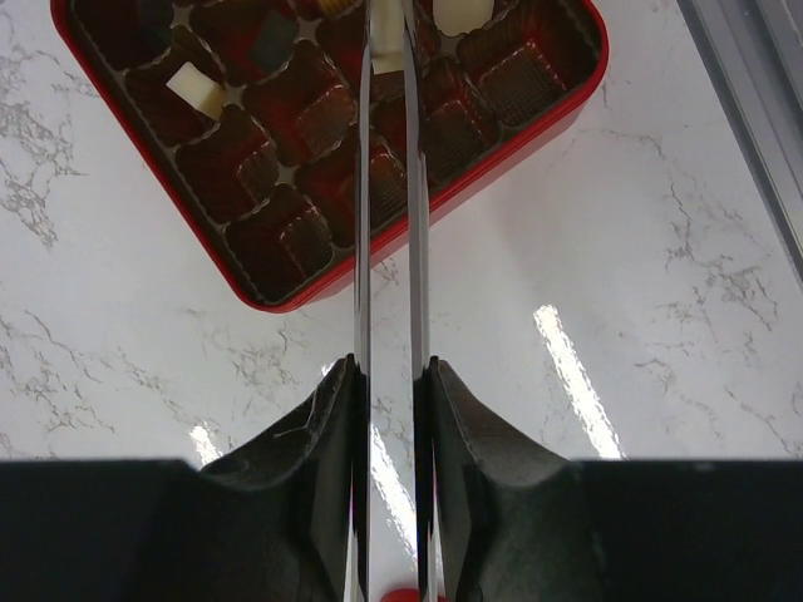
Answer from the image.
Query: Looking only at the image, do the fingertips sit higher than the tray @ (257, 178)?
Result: No.
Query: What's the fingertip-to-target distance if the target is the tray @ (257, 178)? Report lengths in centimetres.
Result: The tray lies roughly 16.4 cm from the fingertips.
